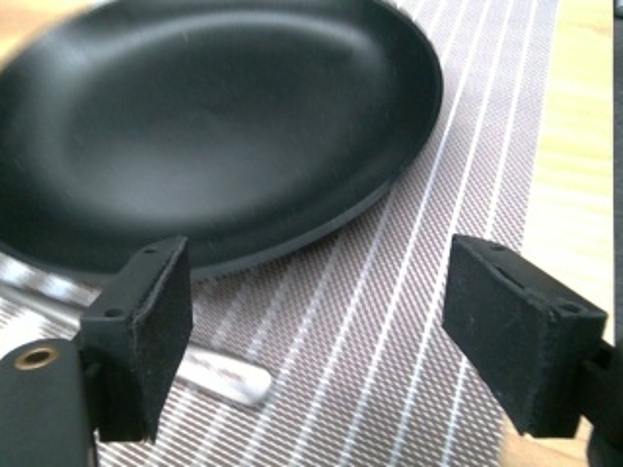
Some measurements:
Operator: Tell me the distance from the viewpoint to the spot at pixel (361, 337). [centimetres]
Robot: 14.8
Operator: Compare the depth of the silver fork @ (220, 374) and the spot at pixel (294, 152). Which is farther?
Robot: spot at pixel (294, 152)
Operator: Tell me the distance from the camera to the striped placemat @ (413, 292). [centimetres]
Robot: 15.7
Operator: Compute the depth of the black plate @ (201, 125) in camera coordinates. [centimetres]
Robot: 20.4
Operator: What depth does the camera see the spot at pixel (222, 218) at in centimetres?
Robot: 17.3
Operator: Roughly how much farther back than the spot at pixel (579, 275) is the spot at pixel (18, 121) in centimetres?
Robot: 3.2
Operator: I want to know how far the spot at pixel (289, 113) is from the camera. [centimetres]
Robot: 20.6
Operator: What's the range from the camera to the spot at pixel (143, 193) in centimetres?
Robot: 18.1
